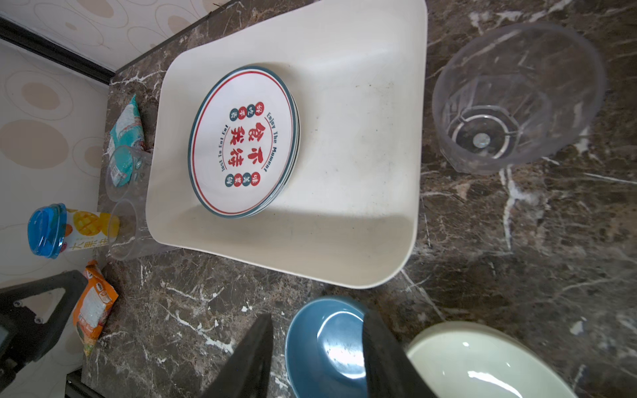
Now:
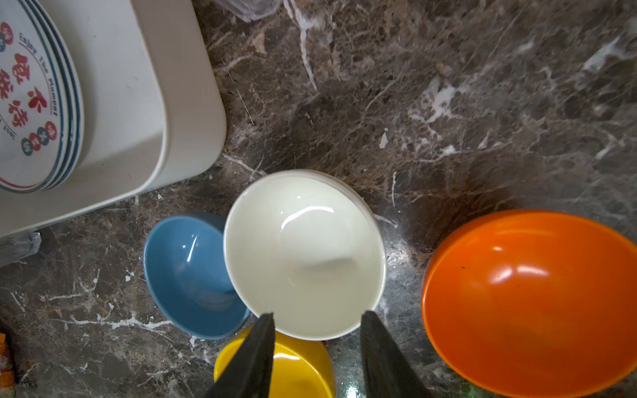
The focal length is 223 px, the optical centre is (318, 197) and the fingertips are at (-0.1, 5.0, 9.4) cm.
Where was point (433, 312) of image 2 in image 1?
out of view
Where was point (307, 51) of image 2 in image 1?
[511, 215]
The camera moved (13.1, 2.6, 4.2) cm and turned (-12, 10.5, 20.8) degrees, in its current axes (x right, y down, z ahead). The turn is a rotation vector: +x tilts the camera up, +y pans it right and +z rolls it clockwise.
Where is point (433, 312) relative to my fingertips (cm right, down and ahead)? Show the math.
Match in image 1: out of view, so can't triangulate
Depth ≈ 14.9 cm
Right of the camera ≈ 7.7 cm
Down from the camera ≈ 7.2 cm
Offset = (right, down, depth) − fingertips = (7.7, 7.2, 14.9) − (-0.1, 5.0, 9.4) = (7.8, 2.2, 5.5) cm
Is that point where the fingertips would close? no
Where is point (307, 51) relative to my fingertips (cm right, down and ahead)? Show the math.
Match in image 1: (511, 215)
Lens distortion: small
Corrected for the turn = (511, 215) rotated by (12, -10.5, -20.8) degrees = (441, 113)
Shift in x = 441 − 307 = 134 px
Pixels from centre = 441 − 318 = 123 px
Depth = (focal length × move right − pixels from centre × move ahead) / shift = (223 × 13.1 − 123 × 4.2) / 134 = (2921.3 − 516.6) / 134 = 2404.7 / 134 = 17.9 cm
Right of the camera ≈ -0.9 cm
Down from the camera ≈ -11.0 cm
Offset = (right, down, depth) − fingertips = (-0.9, -11.0, 17.9) − (-0.1, 5.0, 9.4) = (-0.8, -16.0, 8.5) cm
Is that point where the fingertips would close? no
